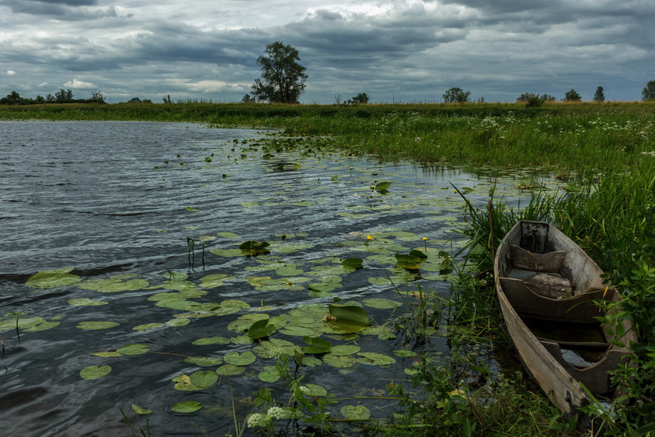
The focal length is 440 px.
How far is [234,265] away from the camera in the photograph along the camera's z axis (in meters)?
5.28

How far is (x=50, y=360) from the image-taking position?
10.8 feet

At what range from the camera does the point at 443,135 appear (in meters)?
16.5

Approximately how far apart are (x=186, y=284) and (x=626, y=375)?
12.6 feet

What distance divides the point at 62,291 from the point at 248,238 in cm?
247

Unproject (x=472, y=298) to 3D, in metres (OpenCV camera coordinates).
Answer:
(1.41, 0.78, 4.38)

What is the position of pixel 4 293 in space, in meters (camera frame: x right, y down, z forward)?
(-3.25, 0.75, 4.38)

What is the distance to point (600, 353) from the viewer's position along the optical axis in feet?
11.7

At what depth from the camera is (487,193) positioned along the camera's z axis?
357 inches

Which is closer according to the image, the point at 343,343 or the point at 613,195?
the point at 343,343

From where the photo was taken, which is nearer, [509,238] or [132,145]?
[509,238]

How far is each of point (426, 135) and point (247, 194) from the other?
9816 mm

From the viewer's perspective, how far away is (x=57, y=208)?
791 centimetres

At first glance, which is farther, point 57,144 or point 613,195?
point 57,144

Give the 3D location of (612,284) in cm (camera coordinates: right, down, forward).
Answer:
(191, 44, 306)

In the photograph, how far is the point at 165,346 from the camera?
3517 mm

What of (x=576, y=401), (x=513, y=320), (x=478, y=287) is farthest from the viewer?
(x=478, y=287)

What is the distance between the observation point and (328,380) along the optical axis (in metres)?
3.12

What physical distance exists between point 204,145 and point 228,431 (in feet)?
60.6

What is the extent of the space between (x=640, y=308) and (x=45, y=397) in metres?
3.60

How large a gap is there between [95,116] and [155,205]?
4688 cm

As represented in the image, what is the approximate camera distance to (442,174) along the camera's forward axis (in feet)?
38.7

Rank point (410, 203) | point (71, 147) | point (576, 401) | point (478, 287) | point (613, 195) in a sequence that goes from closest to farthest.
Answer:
point (576, 401), point (478, 287), point (613, 195), point (410, 203), point (71, 147)
